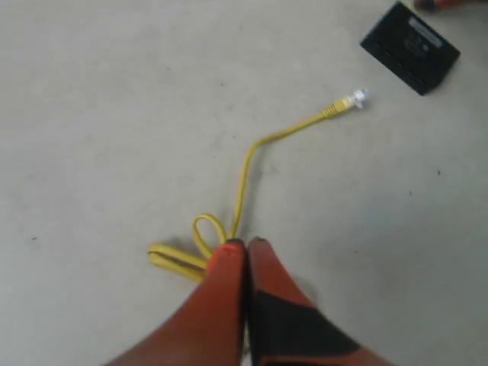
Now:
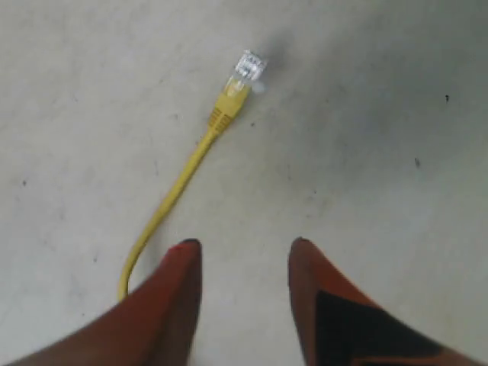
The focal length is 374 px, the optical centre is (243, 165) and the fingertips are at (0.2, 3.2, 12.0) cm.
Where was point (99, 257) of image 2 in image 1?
[236, 137]
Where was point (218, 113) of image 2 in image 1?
[332, 106]
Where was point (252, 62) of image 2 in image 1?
[362, 92]
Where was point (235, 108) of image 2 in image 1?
[343, 109]
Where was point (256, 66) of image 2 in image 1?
[364, 94]
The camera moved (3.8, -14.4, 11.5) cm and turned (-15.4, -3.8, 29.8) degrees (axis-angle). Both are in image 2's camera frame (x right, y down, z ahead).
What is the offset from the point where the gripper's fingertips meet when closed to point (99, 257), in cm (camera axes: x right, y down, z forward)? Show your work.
In image 1: (236, 137)
Lens distortion: small
Without the rotation = (236, 137) rotated by (15.4, 3.8, -29.8) degrees = (220, 37)
Parallax in y = 37 − 257 = -220 px
Pixels from centre = 37 − 165 = -128 px
Depth = (focal length × move down − pixels from centre × move ahead) / parallax = (374 × (-14.4) − (-128) × 11.5) / (-220) = (-5385.6 − (-1472)) / (-220) = -3913.6 / (-220) = 17.8 cm
Right of the camera = (x − centre x) × depth / focal length = (99 − 243) × 17.8 / 374 = -6.9 cm
Down from the camera = (y − centre y) × depth / focal length = (257 − 165) × 17.8 / 374 = 4.4 cm
From the fingertips = (right, down, depth) − fingertips = (-6.9, 4.4, 17.8) − (0.2, 3.2, 12.0) = (-7.1, 1.2, 5.8) cm
Between the fingers? no
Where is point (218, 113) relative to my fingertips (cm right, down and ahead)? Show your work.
In image 1: (332, 106)
Lens distortion: small
Without the rotation = (332, 106) rotated by (15.4, 3.8, -29.8) degrees = (294, -51)
Parallax in y = -51 − 113 = -164 px
Pixels from centre = -51 − 165 = -216 px
Depth = (focal length × move down − pixels from centre × move ahead) / parallax = (374 × (-14.4) − (-216) × 11.5) / (-164) = (-5385.6 − (-2484)) / (-164) = -2901.6 / (-164) = 17.7 cm
Right of the camera = (x − centre x) × depth / focal length = (218 − 243) × 17.7 / 374 = -1.2 cm
Down from the camera = (y − centre y) × depth / focal length = (113 − 165) × 17.7 / 374 = -2.5 cm
From the fingertips = (right, down, depth) − fingertips = (-1.2, -2.5, 17.7) − (0.2, 3.2, 12.0) = (-1.4, -5.7, 5.7) cm
Between the fingers? no
